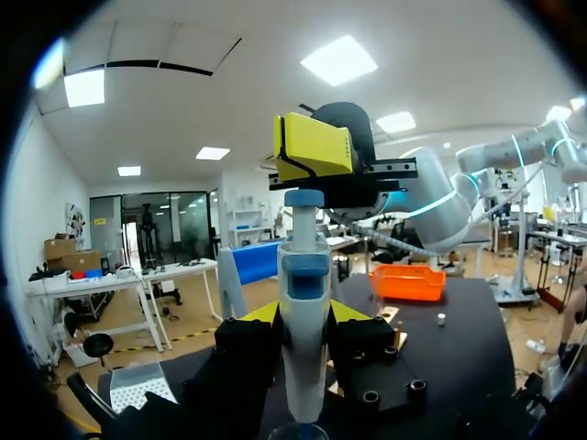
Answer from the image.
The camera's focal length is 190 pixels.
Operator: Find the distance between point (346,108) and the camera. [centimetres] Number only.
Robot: 16.8
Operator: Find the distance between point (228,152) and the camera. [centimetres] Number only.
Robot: 363.2
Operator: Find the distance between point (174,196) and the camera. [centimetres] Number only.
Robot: 485.7
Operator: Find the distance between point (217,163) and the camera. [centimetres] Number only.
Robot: 417.8
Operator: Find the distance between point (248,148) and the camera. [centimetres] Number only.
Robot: 360.9
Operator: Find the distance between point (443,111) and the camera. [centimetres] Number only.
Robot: 207.2
